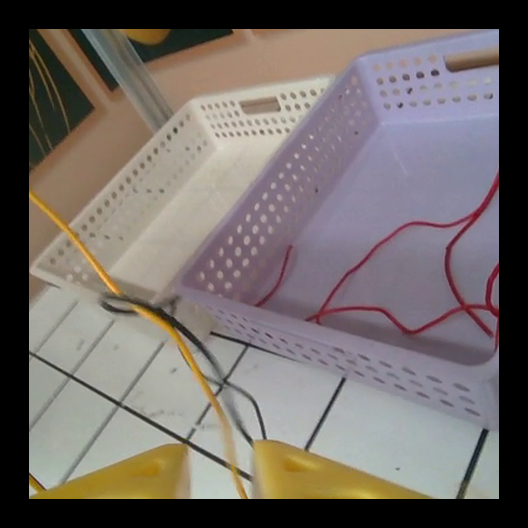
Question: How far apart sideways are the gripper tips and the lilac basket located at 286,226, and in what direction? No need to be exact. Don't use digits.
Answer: right by seventy millimetres

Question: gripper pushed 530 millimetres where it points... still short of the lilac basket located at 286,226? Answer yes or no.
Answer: no

